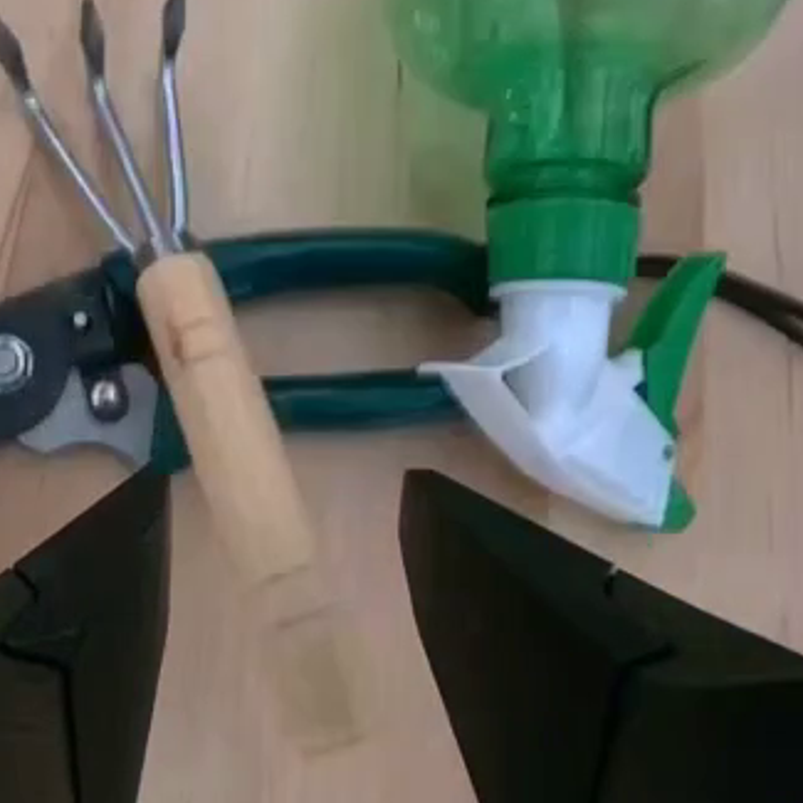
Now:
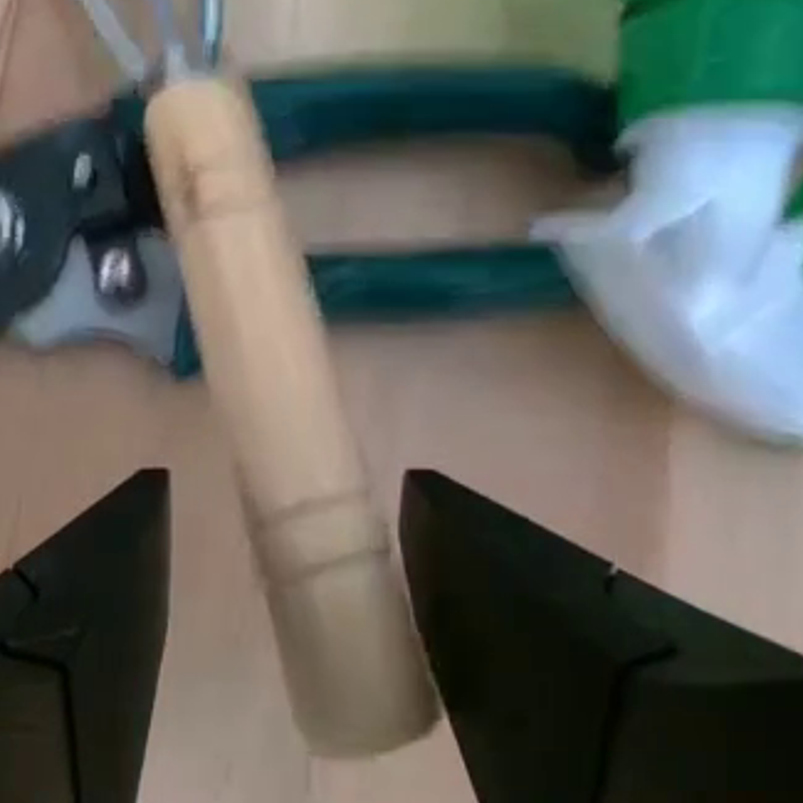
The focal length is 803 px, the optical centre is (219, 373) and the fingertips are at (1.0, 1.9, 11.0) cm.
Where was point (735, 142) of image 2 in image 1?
[568, 303]
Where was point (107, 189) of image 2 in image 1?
[98, 330]
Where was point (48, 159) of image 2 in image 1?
[51, 306]
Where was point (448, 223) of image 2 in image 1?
[365, 353]
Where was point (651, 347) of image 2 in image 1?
[515, 453]
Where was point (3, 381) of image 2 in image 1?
[12, 483]
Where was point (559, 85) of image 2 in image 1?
[446, 244]
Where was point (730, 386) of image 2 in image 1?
[577, 484]
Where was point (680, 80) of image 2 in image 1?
[527, 258]
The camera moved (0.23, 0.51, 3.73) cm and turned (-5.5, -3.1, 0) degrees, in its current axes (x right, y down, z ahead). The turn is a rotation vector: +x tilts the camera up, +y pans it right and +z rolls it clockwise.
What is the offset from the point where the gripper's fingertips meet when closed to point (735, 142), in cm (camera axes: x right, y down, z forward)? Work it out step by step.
In image 1: (568, 303)
Lens distortion: small
Corrected for the turn = (568, 303) rotated by (5.5, 3.1, 0) degrees = (626, 222)
Disparity in x = 626 - 735 = -109 px
Pixels from centre = 626 - 219 = 407 px
Depth = (focal length · move right - pixels from centre · move ahead) / disparity = (803 · 0.23 - 407 · 3.73) / (-109) = (184.69 - 1518.11) / (-109) = -1333.42 / (-109) = 12.2 cm
Right of the camera = (x - centre x) · depth / focal length = (735 - 219) · 12.2 / 803 = 7.8 cm
Down from the camera = (y - centre y) · depth / focal length = (142 - 373) · 12.2 / 803 = -3.5 cm
From the fingertips = (right, down, depth) - fingertips = (7.8, -3.5, 12.2) - (1.0, 1.9, 11.0) = (6.8, -5.4, 1.2) cm
Between the fingers? no
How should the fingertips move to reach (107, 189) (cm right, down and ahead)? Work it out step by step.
In image 1: (98, 330)
Lens distortion: small
Corrected for the turn = (98, 330) rotated by (5.5, 3.1, 0) degrees = (141, 253)
Disparity in y = 253 - 189 = 64 px
Pixels from centre = 253 - 373 = -120 px
Depth = (focal length · move down - pixels from centre · move ahead) / disparity = (803 · 0.51 - (-120) · 3.73) / 64 = (409.53 - (-447.6)) / 64 = 857.13 / 64 = 13.4 cm
Right of the camera = (x - centre x) · depth / focal length = (107 - 219) · 13.4 / 803 = -1.9 cm
Down from the camera = (y - centre y) · depth / focal length = (189 - 373) · 13.4 / 803 = -3.1 cm
From the fingertips = (right, down, depth) - fingertips = (-1.9, -3.1, 13.4) - (1.0, 1.9, 11.0) = (-2.9, -5.0, 2.4) cm
Between the fingers? no
